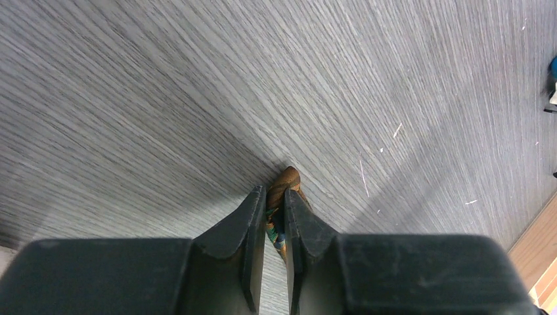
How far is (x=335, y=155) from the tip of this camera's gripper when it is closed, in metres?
0.05

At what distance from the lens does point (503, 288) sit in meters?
0.03

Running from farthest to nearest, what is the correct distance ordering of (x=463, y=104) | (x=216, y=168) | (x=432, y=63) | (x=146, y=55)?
(x=463, y=104) → (x=432, y=63) → (x=216, y=168) → (x=146, y=55)

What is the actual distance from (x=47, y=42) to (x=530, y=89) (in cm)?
36.7

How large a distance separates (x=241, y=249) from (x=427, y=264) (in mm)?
48

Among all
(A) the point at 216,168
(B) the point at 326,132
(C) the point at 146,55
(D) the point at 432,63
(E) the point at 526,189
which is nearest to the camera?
(C) the point at 146,55

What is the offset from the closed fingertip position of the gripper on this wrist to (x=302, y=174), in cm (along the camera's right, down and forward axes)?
(1.7, -0.9, 1.7)

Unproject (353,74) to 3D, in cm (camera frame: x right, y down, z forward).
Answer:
(4.1, -4.7, 15.6)

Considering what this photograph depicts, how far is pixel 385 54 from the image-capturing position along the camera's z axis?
0.16m

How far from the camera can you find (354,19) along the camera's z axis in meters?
0.14

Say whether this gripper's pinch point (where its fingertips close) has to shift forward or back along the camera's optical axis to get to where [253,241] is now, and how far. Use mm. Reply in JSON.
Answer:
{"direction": "back", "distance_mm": 63}

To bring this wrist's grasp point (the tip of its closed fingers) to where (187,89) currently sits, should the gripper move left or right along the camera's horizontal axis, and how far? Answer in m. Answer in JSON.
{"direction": "left", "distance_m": 0.035}

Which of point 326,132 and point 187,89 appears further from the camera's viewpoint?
point 326,132

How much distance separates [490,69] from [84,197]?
0.935 feet

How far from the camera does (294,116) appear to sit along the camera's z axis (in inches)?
5.82

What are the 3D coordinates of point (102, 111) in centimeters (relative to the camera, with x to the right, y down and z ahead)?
(-6.5, -1.8, 10.4)

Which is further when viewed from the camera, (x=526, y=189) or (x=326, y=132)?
(x=526, y=189)

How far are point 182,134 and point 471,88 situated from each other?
22.1 centimetres

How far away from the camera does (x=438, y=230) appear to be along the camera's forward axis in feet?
0.96

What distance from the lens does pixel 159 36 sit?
10.4 centimetres

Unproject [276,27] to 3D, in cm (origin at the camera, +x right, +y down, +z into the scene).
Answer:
(-0.1, -5.8, 12.4)

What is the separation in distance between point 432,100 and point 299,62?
0.12 meters

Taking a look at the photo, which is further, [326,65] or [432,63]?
[432,63]

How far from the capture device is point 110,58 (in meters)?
0.10

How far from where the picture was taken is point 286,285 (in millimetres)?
201

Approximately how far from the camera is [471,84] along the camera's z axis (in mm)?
219

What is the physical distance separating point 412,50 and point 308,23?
0.260ft
